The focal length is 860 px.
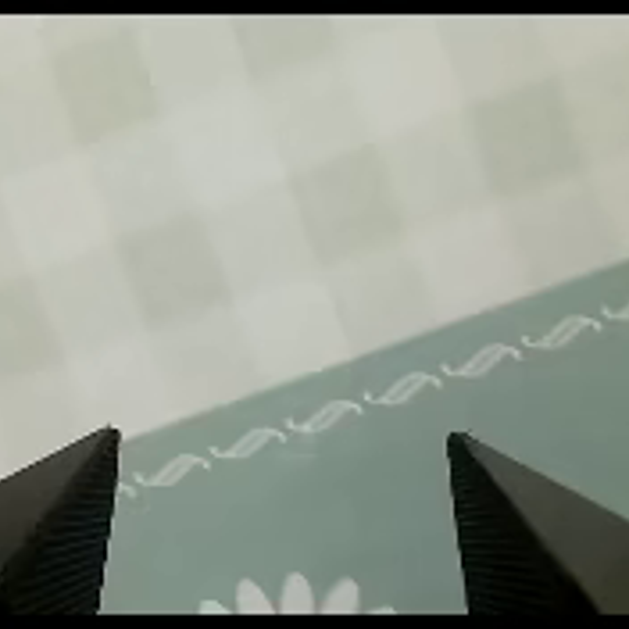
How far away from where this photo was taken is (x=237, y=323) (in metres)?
0.357

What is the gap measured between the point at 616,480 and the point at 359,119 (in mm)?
181

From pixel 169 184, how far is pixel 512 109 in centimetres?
14.3

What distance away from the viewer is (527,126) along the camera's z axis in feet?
1.145

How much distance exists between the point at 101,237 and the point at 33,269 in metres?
0.032

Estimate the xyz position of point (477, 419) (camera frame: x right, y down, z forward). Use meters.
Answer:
(0.067, 0.044, 0.355)

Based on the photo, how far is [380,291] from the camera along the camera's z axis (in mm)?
354

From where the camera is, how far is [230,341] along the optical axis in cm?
35.7

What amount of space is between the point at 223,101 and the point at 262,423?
0.439ft

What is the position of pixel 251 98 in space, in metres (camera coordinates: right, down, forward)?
(-0.026, -0.088, 0.351)

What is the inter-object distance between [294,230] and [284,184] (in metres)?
0.019

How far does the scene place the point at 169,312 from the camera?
358mm

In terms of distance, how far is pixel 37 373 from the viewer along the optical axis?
0.361 meters

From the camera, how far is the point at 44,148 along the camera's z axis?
35.5 centimetres

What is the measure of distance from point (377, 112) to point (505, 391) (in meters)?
0.126

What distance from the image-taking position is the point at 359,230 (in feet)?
1.159

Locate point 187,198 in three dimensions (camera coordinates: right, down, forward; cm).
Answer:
(-5.2, -4.8, 35.5)

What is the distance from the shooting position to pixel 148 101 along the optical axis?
1.156 feet
